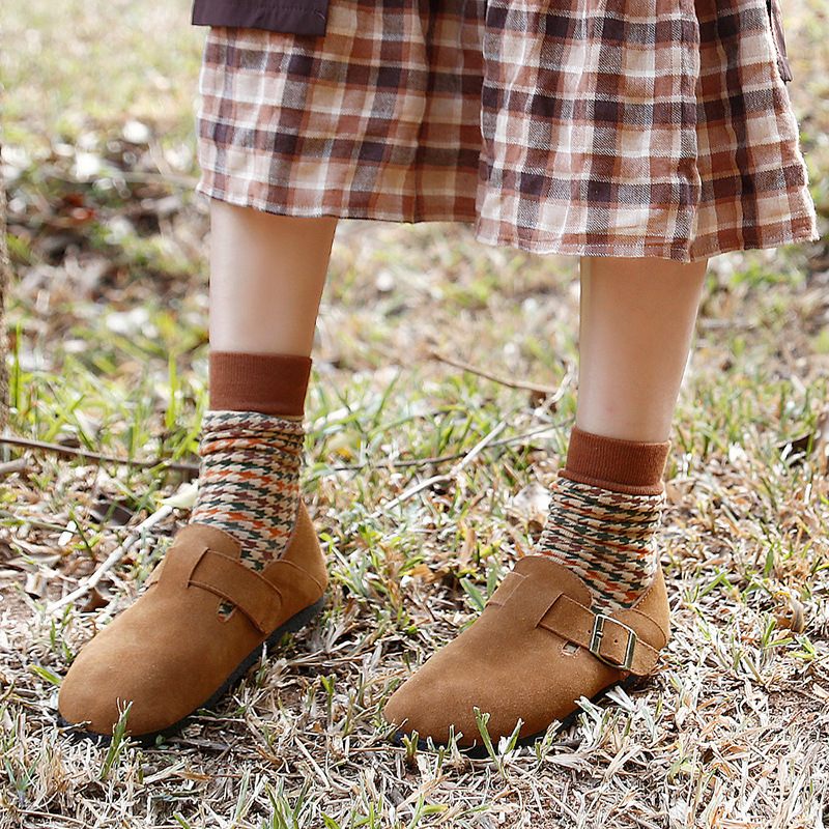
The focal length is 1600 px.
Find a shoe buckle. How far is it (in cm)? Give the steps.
Location: (598, 641)
Opposite edges: (593, 619), (631, 666)
Size in pixels = √((631 - 593)² + (666 - 619)²) = 60 px
Physical size ≈ 4.6 cm
Depth = focal length · physical size / size in pixels = 1600 · 4.6 / 60 = 122.7 cm
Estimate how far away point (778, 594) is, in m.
1.30
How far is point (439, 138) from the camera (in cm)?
124.3
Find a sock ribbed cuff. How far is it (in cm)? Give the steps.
Location: (616, 463)
Opposite edges: (567, 454), (663, 472)
Size in pixels = √((663 - 567)² + (472 - 454)²) = 98 px
Physical size ≈ 7.4 cm
Depth = focal length · physical size / size in pixels = 1600 · 7.4 / 98 = 120.8 cm
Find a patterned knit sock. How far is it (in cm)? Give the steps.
Location: (253, 451)
Opposite edges: (249, 565), (257, 355)
Size in pixels = √((257 - 249)² + (565 - 355)²) = 210 px
Physical size ≈ 16.3 cm
Depth = focal length · physical size / size in pixels = 1600 · 16.3 / 210 = 124.2 cm
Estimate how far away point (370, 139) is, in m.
1.20
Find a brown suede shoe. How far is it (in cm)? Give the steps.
Location: (530, 659)
Opposite edges: (389, 721), (666, 597)
Size in pixels = √((666 - 389)² + (721 - 597)²) = 303 px
Physical size ≈ 22.5 cm
Depth = focal length · physical size / size in pixels = 1600 · 22.5 / 303 = 118.8 cm
